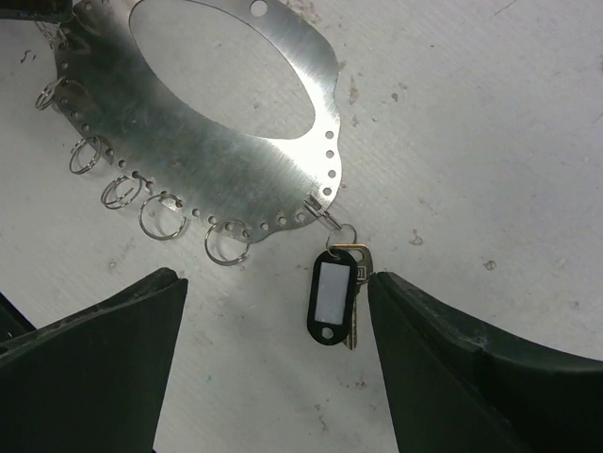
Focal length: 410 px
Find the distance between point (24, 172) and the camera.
Around 21.9 centimeters.
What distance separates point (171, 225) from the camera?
21.4 centimeters or so.
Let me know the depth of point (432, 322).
Roughly 9.1 centimeters from the viewpoint.
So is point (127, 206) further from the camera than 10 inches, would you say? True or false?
False
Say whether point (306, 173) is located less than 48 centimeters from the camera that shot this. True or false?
True
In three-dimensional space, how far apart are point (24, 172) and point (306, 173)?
~15.7 centimeters
